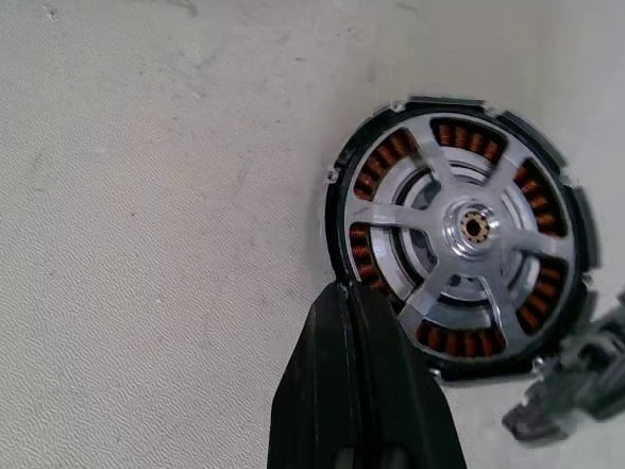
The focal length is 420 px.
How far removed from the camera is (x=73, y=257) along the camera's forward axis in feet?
0.42

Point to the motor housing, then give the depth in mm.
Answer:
[461,233], 123 mm

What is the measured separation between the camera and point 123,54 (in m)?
0.15

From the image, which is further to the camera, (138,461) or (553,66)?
(553,66)

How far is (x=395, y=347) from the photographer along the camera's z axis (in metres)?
0.07

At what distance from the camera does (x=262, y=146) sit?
0.15 meters

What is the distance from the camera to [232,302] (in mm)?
139

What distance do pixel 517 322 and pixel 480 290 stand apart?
0.042 ft

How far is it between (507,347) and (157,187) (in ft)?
0.39

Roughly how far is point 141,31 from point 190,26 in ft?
0.06

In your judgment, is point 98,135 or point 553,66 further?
point 553,66

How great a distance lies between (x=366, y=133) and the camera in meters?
0.13

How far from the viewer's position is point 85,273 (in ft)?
0.42

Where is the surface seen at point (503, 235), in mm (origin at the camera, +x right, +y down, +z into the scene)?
(56, 0, 125)

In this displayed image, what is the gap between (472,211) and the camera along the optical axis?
0.12 metres

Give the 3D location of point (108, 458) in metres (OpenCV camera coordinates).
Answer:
(-0.058, 0.064, 0.117)
